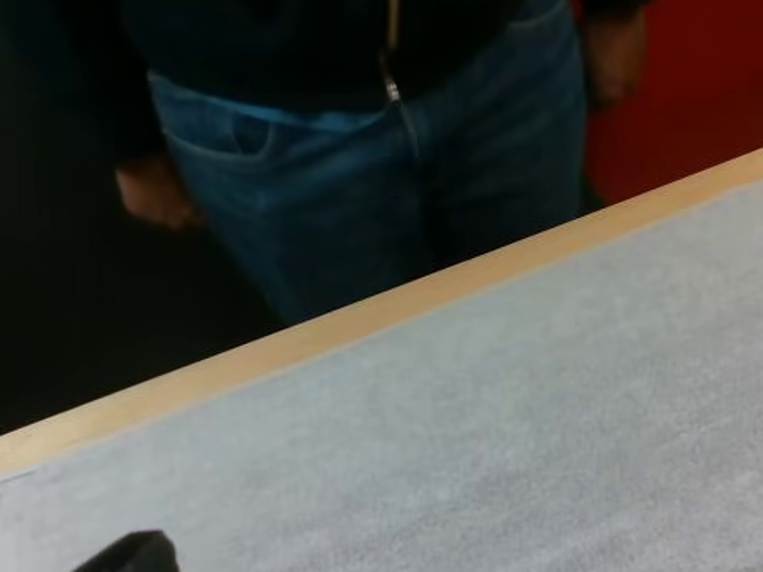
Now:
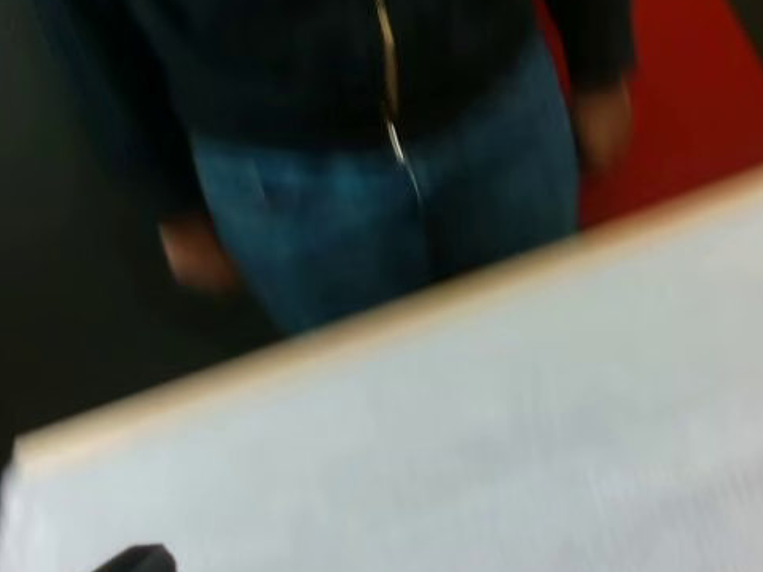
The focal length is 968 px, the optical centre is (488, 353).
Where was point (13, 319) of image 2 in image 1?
out of view
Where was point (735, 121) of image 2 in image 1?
out of view
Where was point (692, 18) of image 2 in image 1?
out of view
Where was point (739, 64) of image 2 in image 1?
out of view
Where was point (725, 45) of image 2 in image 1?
out of view
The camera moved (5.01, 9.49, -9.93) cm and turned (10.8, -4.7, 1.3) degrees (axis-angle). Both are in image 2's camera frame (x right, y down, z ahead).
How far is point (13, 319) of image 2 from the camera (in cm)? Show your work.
Match in image 1: out of view, so can't triangulate
Depth by eye ≈ 144.0 cm
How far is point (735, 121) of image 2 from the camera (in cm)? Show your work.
Match in image 1: out of view, so can't triangulate
Depth by eye ≈ 130.2 cm
